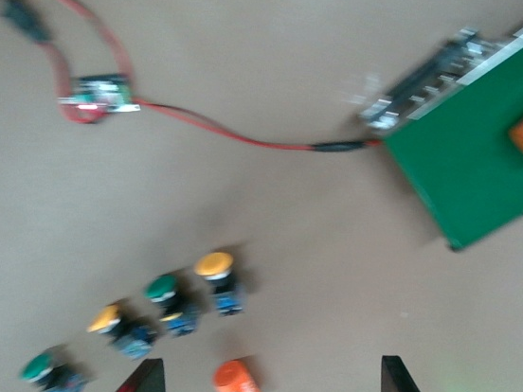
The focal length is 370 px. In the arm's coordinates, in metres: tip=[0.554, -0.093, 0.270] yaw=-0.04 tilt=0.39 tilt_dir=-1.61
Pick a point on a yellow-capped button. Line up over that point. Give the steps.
Yellow-capped button: at (220, 282)
Spot straight below the gripper: (287, 169)
Gap right in the picture ≈ -0.085 m
Gap up in the picture ≈ -0.127 m
Picture right, in the arm's axes = (cos(yaw), sin(yaw)) = (cos(-0.04), sin(-0.04)) = (0.999, -0.040)
Picture up, in the arm's axes = (-sin(yaw), cos(yaw)) = (0.040, 0.999)
Move = gap right × picture right + gap up × picture up = -0.085 × (0.999, -0.040) + (-0.127) × (0.040, 0.999) = (-0.090, -0.123) m
Target = tip + move = (0.554, -0.093) + (-0.090, -0.123) = (0.464, -0.216) m
Length of the move = √((-0.090)² + (-0.123)²) = 0.152 m
Lined up already (within 0.02 m)? 0.152 ≥ 0.02, so no
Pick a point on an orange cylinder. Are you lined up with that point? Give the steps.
Orange cylinder: at (238, 390)
Spot straight below the gripper: (287, 169)
Gap right in the picture ≈ -0.078 m
Gap up in the picture ≈ -0.305 m
Picture right, in the arm's axes = (cos(yaw), sin(yaw)) = (cos(-0.04), sin(-0.04)) = (0.999, -0.040)
Picture up, in the arm's axes = (-sin(yaw), cos(yaw)) = (0.040, 0.999)
Move = gap right × picture right + gap up × picture up = -0.078 × (0.999, -0.040) + (-0.305) × (0.040, 0.999) = (-0.090, -0.302) m
Target = tip + move = (0.554, -0.093) + (-0.090, -0.302) = (0.464, -0.395) m
Length of the move = √((-0.090)² + (-0.302)²) = 0.315 m
Lined up (within 0.02 m)? 0.315 ≥ 0.02, so no
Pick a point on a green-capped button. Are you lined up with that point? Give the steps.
Green-capped button: at (172, 303)
Spot straight below the gripper: (287, 169)
Gap right in the picture ≈ -0.151 m
Gap up in the picture ≈ -0.163 m
Picture right, in the arm's axes = (cos(yaw), sin(yaw)) = (cos(-0.04), sin(-0.04)) = (0.999, -0.040)
Picture up, in the arm's axes = (-sin(yaw), cos(yaw)) = (0.040, 0.999)
Move = gap right × picture right + gap up × picture up = -0.151 × (0.999, -0.040) + (-0.163) × (0.040, 0.999) = (-0.157, -0.157) m
Target = tip + move = (0.554, -0.093) + (-0.157, -0.157) = (0.397, -0.250) m
Length of the move = √((-0.157)² + (-0.157)²) = 0.222 m
Lined up (within 0.02 m)? 0.222 ≥ 0.02, so no
